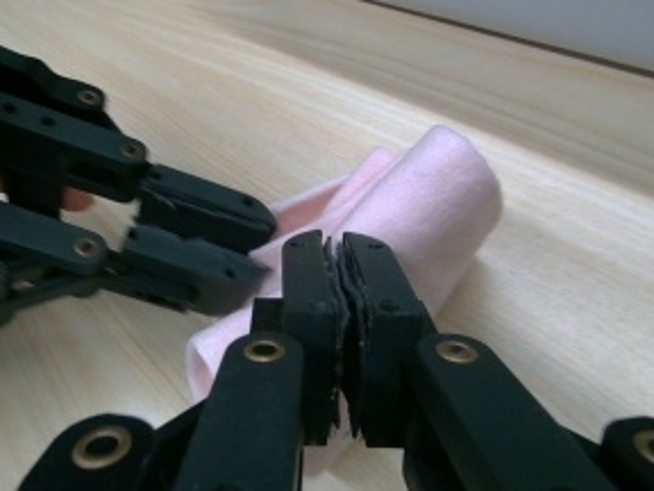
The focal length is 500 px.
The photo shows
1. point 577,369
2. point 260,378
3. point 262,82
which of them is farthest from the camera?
point 262,82

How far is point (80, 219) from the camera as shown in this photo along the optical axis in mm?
207

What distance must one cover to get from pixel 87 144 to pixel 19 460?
0.112 meters

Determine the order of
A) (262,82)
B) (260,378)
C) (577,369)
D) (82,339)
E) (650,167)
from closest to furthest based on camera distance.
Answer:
1. (260,378)
2. (577,369)
3. (650,167)
4. (82,339)
5. (262,82)

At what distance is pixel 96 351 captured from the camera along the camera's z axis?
17.3cm

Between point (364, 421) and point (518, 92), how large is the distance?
148 mm

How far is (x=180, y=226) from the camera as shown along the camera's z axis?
0.457 ft

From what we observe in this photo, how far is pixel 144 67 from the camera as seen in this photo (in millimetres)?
251

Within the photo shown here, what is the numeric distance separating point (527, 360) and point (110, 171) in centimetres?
12.8

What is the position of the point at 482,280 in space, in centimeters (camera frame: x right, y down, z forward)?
(4.6, 1.0, 15.1)

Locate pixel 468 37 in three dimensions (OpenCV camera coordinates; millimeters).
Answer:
(56, -83, 201)

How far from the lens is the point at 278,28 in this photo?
23.7 centimetres

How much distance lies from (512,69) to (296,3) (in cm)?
11.4

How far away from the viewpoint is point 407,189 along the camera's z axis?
9.6 centimetres

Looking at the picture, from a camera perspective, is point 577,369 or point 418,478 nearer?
point 418,478

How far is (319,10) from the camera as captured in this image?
23.5 centimetres

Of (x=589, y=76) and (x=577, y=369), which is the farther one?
(x=589, y=76)

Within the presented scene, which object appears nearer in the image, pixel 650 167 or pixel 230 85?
pixel 650 167

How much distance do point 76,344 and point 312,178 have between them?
0.353ft

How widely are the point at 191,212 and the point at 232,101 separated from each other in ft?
0.327

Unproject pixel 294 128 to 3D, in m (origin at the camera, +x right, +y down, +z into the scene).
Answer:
(-0.014, -0.048, 0.202)

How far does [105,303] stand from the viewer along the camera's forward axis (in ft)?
0.597

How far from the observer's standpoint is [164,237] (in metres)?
0.125
